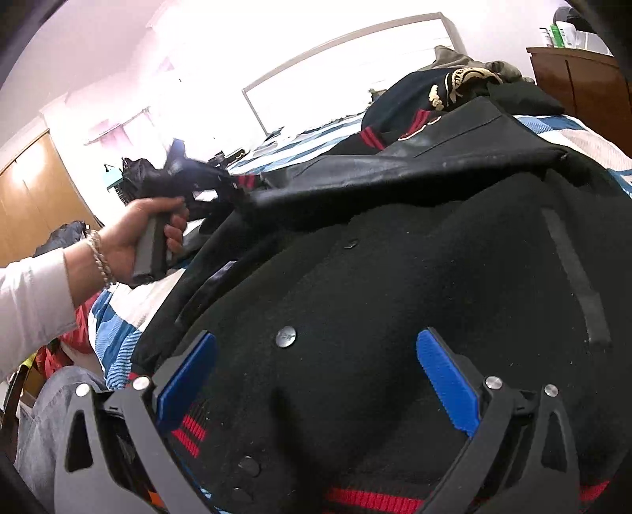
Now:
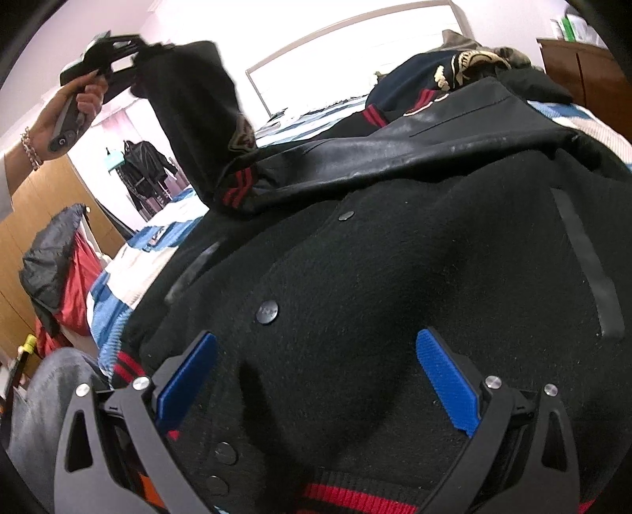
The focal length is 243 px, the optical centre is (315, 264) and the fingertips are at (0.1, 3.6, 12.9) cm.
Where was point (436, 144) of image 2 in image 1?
[428, 160]
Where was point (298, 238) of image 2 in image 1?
[306, 263]
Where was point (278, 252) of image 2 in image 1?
[291, 281]
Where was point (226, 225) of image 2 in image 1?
[233, 247]
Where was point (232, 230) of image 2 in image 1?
[240, 253]
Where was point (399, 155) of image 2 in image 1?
[392, 169]
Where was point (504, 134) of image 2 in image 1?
[494, 152]
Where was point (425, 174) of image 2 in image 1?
[422, 198]
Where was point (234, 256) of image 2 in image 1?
[246, 283]
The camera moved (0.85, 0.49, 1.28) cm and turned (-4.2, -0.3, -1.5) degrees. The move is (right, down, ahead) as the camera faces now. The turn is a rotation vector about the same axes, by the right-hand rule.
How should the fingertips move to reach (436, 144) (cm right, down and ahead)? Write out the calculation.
Same point in image 1: (428, 160)
Lens distortion: too large to triangulate
Estimated depth ≈ 20.6 cm
Right of the camera ≈ 12.4 cm
Down from the camera ≈ -12.4 cm
From the fingertips = (right, down, depth) − fingertips = (12.4, -12.4, 20.6) − (0.1, 3.6, 12.9) = (12.3, -16.0, 7.7) cm
Between the fingers? no
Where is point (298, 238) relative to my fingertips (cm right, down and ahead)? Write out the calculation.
Same point in image 1: (306, 263)
Lens distortion: small
Without the rotation = (306, 263) rotated by (4.2, 0.3, 1.5) degrees = (308, 245)
Disparity in x = 308 − 298 = 10 px
Pixels from centre = 308 − 315 = -7 px
Depth = (focal length × move right − pixels from centre × move ahead) ÷ disparity = (243 × 0.85 − (-7) × 1.28) ÷ 10 = (206.55 − (-8.96)) ÷ 10 = 215.51 ÷ 10 = 21.6 cm
Right of the camera = (x − centre x) × depth ÷ focal length = (298 − 315) × 21.6 ÷ 243 = -1.5 cm
Down from the camera = (y − centre y) × depth ÷ focal length = (238 − 264) × 21.6 ÷ 243 = -2.3 cm
From the fingertips = (right, down, depth) − fingertips = (-1.5, -2.3, 21.6) − (0.1, 3.6, 12.9) = (-1.6, -5.9, 8.7) cm
Between the fingers? no
